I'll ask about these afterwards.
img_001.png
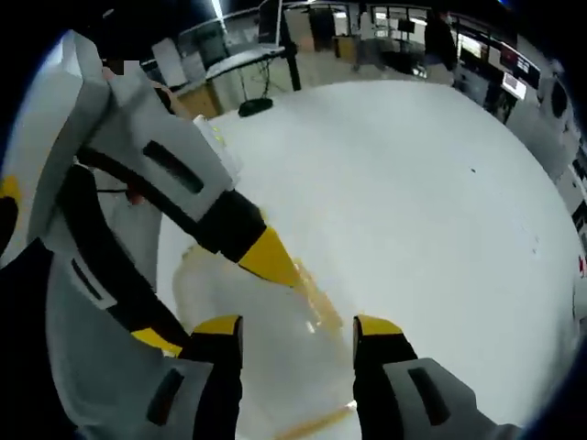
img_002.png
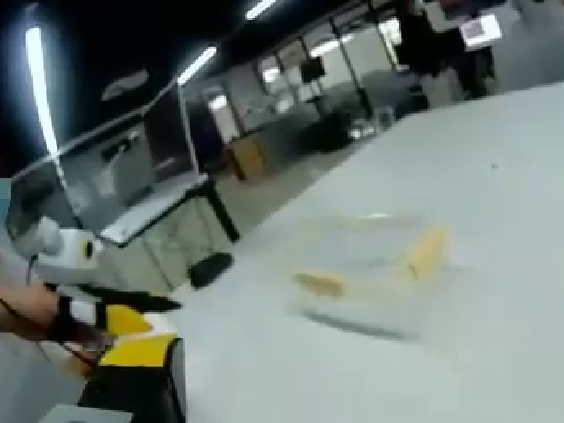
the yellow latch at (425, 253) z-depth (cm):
28
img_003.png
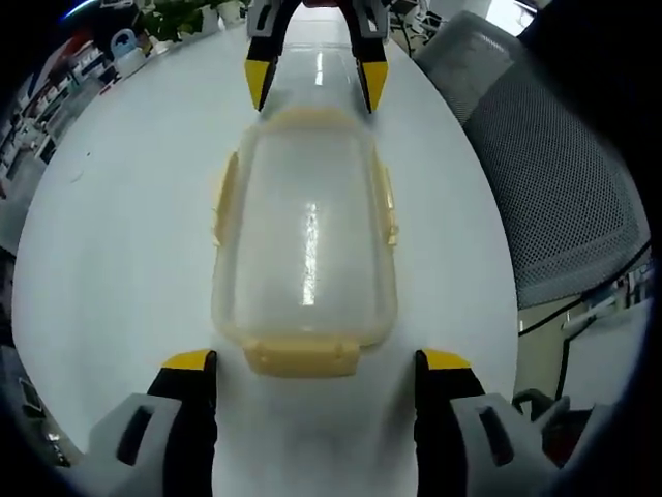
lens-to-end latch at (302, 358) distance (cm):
11
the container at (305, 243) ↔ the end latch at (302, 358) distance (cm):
7
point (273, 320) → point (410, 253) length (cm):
10
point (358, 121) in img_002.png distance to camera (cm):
461
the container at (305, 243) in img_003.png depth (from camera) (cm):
14
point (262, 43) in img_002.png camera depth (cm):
502
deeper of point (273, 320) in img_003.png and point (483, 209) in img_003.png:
point (483, 209) in img_003.png
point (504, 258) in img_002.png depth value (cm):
31
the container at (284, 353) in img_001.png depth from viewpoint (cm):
17
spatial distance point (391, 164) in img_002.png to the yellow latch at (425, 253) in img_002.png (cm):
54
